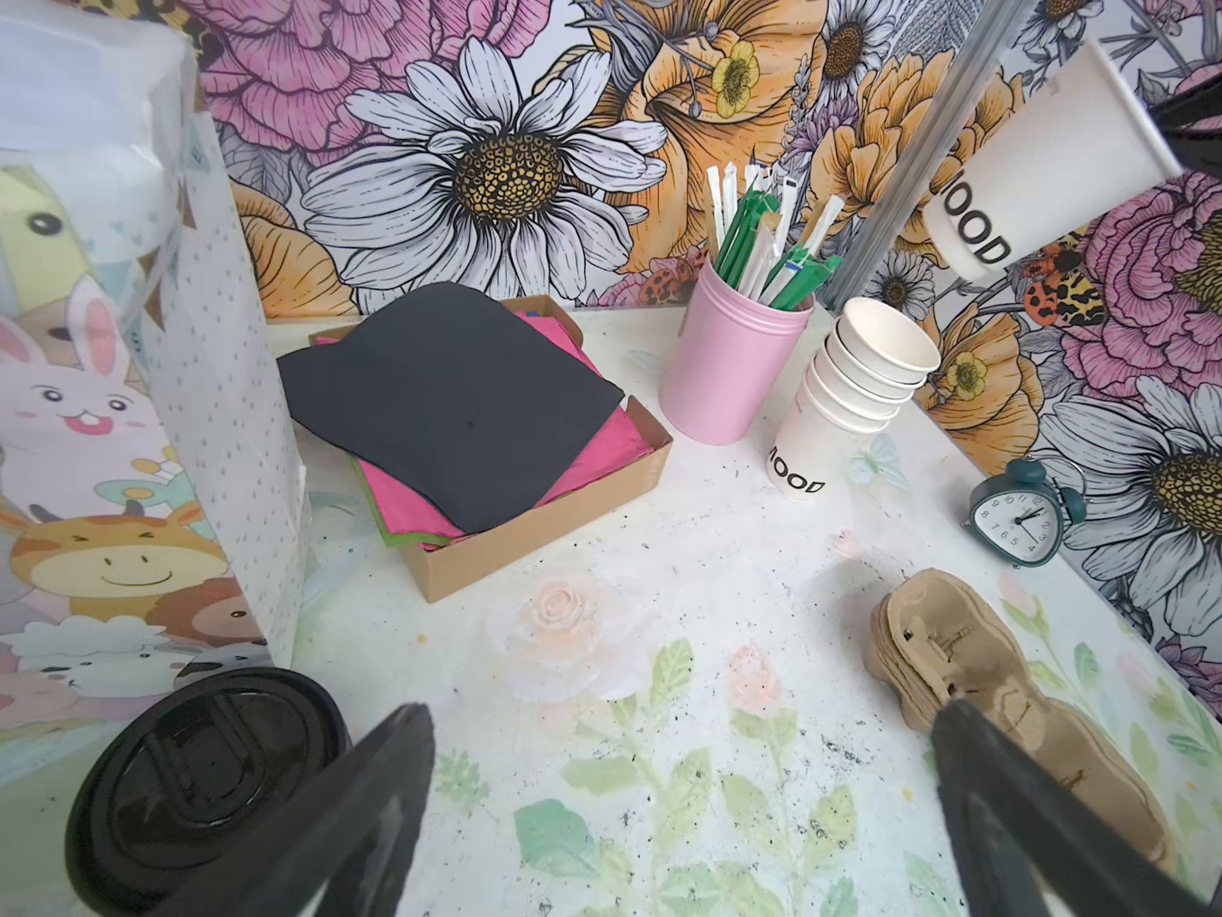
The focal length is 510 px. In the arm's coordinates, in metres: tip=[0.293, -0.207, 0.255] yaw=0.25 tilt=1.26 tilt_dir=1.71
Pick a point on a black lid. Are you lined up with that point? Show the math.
Black lid: at (201, 778)
Going straight down, the gripper lands at: (536, 890)
Error right in the image: about -0.144 m
Error up in the image: about 0.024 m
Image right, in the arm's axes = (cos(yaw), sin(yaw)) = (cos(0.25), sin(0.25)) = (0.969, 0.247)
Image up, in the arm's axes = (-sin(yaw), cos(yaw)) = (-0.247, 0.969)
Move = error right * image right + error up * image up = -0.144 * (0.969, 0.247) + 0.024 * (-0.247, 0.969) = (-0.145, -0.012) m
Goal = tip + move = (0.293, -0.207) + (-0.145, -0.012) = (0.148, -0.219) m
Length of the move = sqrt((-0.145)^2 + (-0.012)^2) = 0.145 m
Lined up (within 0.02 m)? 0.145 >= 0.02, so no
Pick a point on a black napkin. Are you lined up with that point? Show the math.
Black napkin: at (447, 405)
Going straight down, the gripper lands at: (536, 890)
Error right in the image: about -0.119 m
Error up in the image: about 0.250 m
Image right, in the arm's axes = (cos(yaw), sin(yaw)) = (cos(0.25), sin(0.25)) = (0.969, 0.247)
Image up, in the arm's axes = (-sin(yaw), cos(yaw)) = (-0.247, 0.969)
Move = error right * image right + error up * image up = -0.119 * (0.969, 0.247) + 0.250 * (-0.247, 0.969) = (-0.177, 0.213) m
Goal = tip + move = (0.293, -0.207) + (-0.177, 0.213) = (0.116, 0.006) m
Length of the move = sqrt((-0.177)^2 + 0.213^2) = 0.277 m
Lined up (within 0.02 m)? 0.277 >= 0.02, so no
